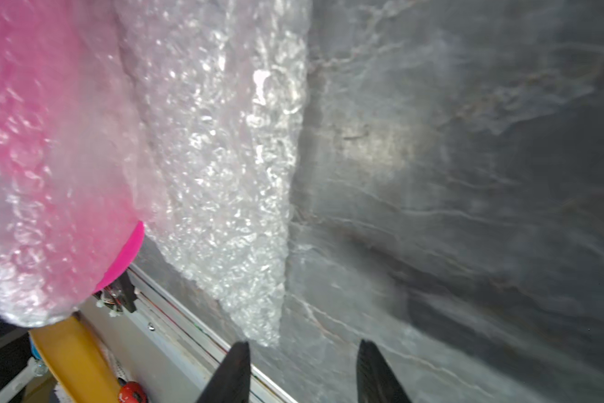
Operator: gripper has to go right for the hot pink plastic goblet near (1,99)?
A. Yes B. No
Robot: B.
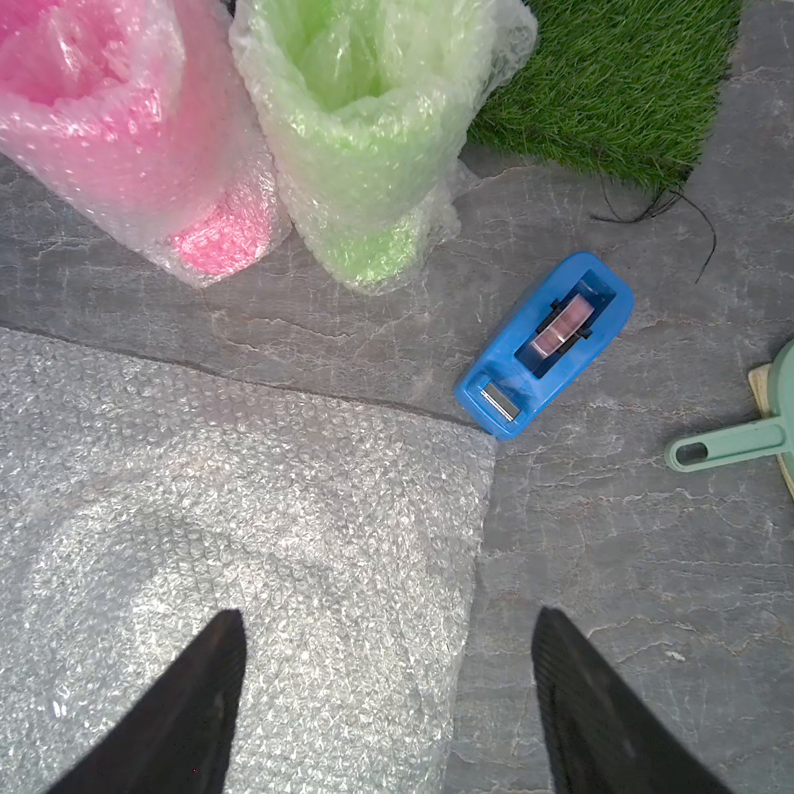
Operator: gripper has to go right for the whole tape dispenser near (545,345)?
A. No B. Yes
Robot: B.
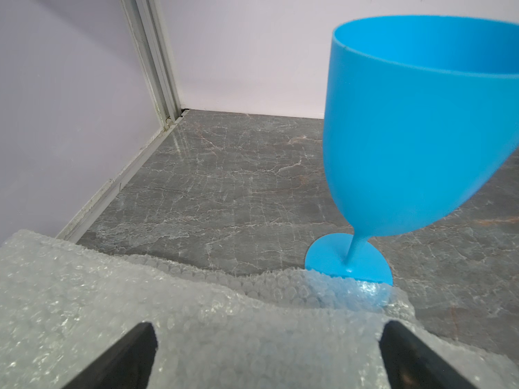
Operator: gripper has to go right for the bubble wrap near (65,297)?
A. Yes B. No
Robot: B.
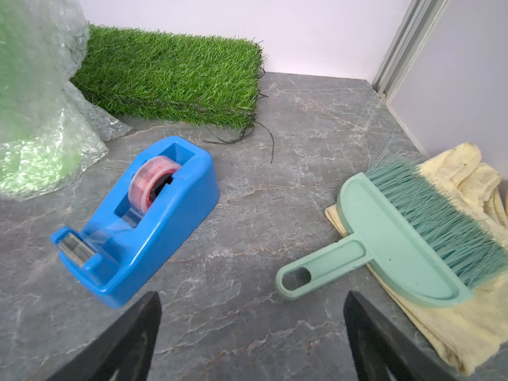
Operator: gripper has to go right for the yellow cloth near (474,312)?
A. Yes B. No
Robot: A.
